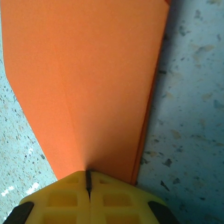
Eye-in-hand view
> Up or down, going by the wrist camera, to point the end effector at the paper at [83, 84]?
The gripper should go up.
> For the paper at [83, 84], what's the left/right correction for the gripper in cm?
Estimate: 0.4 cm to the left.
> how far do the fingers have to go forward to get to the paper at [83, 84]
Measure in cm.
Roughly 0.6 cm ahead of the tips.
